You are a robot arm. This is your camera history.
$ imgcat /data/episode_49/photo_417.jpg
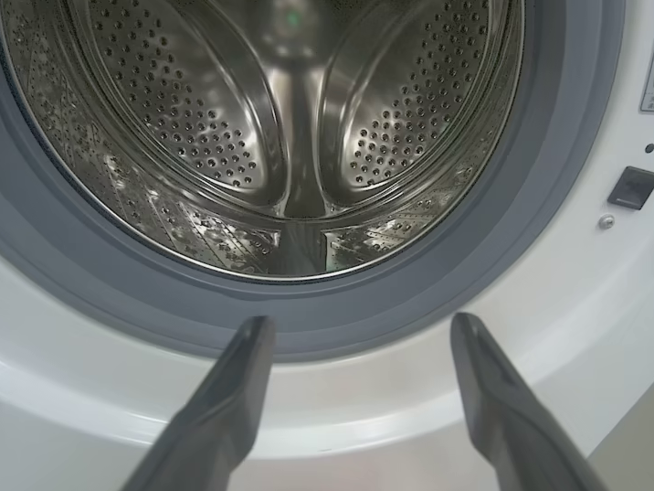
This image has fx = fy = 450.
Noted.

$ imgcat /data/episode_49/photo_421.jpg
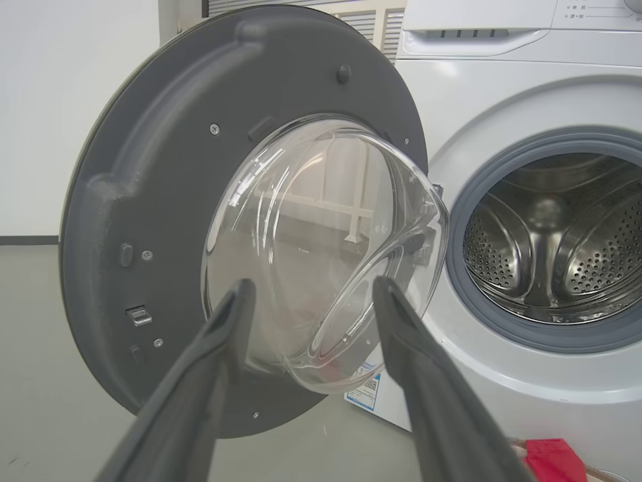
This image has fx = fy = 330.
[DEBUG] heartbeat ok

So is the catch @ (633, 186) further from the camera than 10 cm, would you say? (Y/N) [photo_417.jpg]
Y.

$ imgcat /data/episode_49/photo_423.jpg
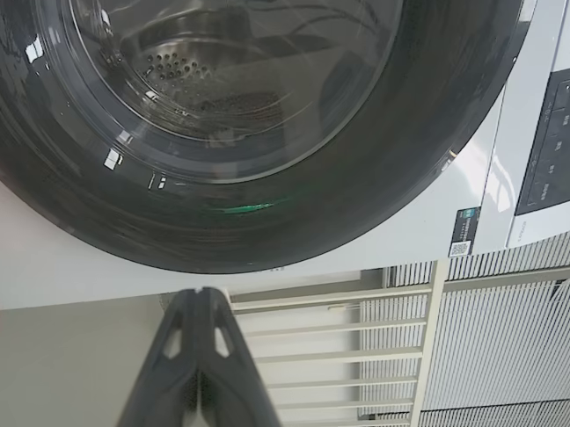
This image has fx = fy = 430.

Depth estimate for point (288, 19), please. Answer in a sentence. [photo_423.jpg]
That's 42.0 cm.

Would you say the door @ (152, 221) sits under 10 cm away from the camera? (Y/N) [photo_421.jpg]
N.

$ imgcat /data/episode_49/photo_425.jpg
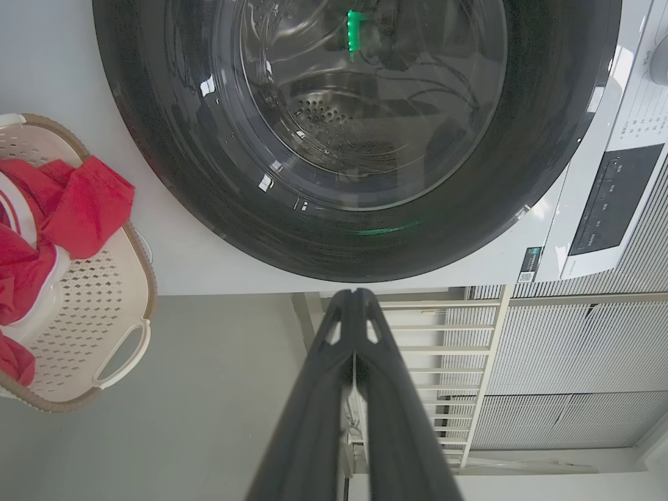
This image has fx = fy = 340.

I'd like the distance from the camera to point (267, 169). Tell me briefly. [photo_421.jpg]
Roughly 28.8 cm.

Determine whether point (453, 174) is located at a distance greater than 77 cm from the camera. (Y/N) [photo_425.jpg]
N.

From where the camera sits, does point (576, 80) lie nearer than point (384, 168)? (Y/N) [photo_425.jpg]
Y.

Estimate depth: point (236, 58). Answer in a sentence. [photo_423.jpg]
I'd say 43.8 cm.

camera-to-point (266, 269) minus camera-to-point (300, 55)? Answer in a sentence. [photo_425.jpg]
Point (266, 269) is farther by 10.2 cm.

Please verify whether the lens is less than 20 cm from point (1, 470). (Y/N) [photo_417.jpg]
N.

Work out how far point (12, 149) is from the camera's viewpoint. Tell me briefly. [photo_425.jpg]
Around 36.4 cm.

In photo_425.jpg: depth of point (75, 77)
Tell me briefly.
Maybe 38.6 cm.

